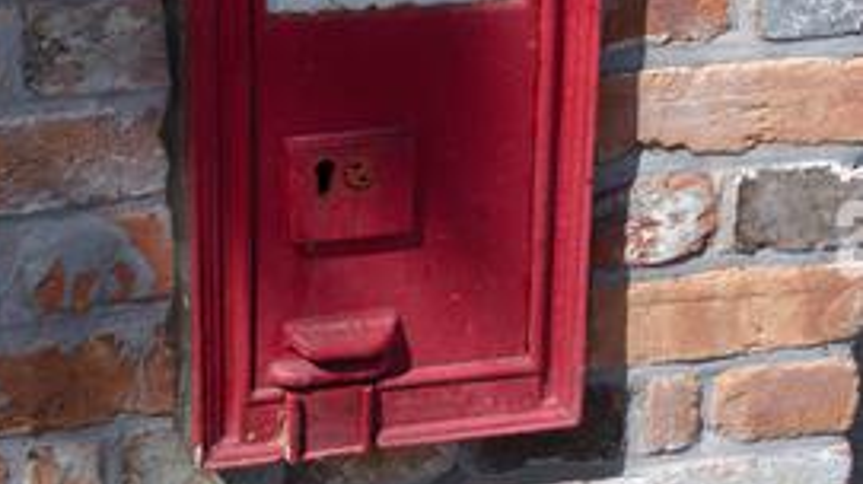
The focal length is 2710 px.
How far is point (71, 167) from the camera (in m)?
1.653
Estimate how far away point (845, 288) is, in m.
1.795
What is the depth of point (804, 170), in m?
1.760
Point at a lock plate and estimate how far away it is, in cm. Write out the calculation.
Position in the image: (351, 189)
Edge pixels: (291, 195), (412, 183)
Size in the image = sqrt((412 - 291)**2 + (195 - 183)**2) = 122 px
True size ~ 7.4 cm
Distance = focal length * true size / size in the image = 2710 * 7.4 / 122 = 164.4 cm
